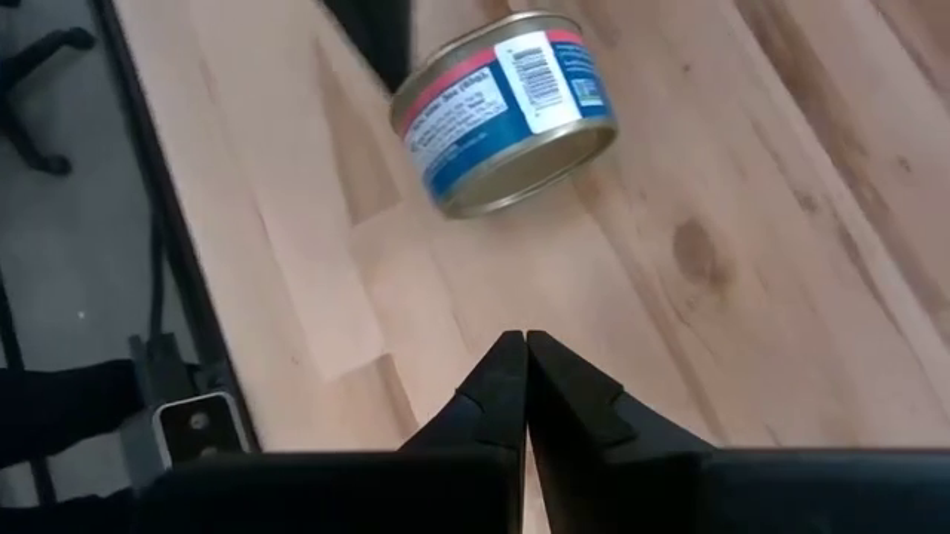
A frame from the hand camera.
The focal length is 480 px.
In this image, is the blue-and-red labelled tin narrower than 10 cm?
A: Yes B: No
A: Yes
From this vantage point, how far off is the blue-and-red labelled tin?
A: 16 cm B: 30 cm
A: 16 cm
